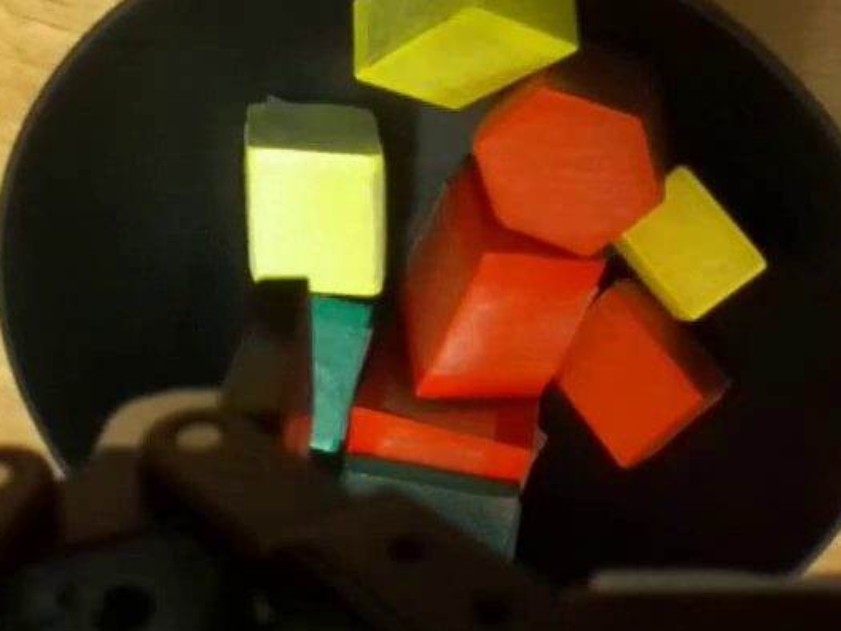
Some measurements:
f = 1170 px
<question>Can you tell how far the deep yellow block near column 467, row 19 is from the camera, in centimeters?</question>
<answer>21.2 cm</answer>
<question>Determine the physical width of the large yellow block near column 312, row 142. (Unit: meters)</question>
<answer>0.029 m</answer>
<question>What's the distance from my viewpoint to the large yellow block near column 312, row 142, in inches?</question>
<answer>9.7 in</answer>
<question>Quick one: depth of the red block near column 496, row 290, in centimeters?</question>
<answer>24.1 cm</answer>
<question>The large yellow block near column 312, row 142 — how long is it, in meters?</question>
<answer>0.041 m</answer>
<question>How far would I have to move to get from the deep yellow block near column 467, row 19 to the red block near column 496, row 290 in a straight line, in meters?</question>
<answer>0.059 m</answer>
